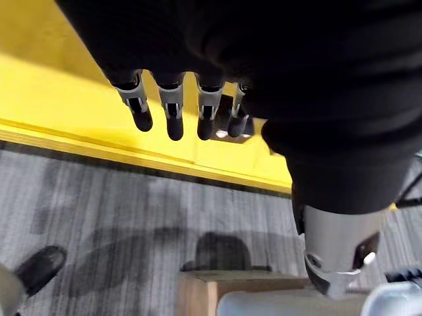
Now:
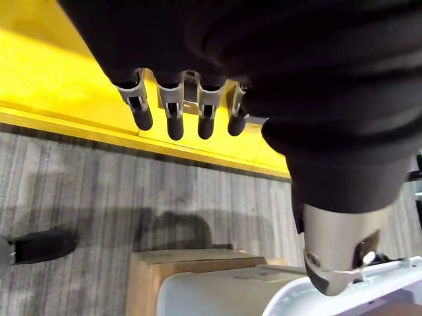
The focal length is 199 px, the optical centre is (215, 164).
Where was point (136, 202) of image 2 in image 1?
[181, 223]
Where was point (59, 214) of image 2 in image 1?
[118, 234]
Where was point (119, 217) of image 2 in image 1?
[166, 237]
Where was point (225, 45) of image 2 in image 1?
on the gripper
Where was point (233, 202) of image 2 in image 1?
[269, 224]
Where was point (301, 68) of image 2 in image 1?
on the gripper
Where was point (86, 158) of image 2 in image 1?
[139, 183]
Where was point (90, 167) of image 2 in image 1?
[142, 191]
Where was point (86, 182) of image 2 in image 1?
[139, 205]
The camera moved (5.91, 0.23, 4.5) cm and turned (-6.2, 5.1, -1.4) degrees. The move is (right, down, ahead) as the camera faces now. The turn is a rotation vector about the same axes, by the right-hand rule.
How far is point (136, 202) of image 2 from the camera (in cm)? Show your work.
In image 1: (181, 223)
Lens distortion: small
Corrected for the turn = (181, 223) rotated by (6.2, -5.1, 1.4) degrees = (162, 200)
Parallax in x = 162 - 136 = 26 px
Pixels from centre = 162 - 215 = -53 px
Depth = (focal length * move right - pixels from centre * move ahead) / parallax = (199 * 5.91 - (-53) * 4.5) / 26 = (1176.09 - (-238.5)) / 26 = 1414.59 / 26 = 54.4 cm
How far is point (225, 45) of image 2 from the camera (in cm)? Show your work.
In image 1: it moves with the camera, so can't triangulate
Estimated depth ~ 6.1 cm
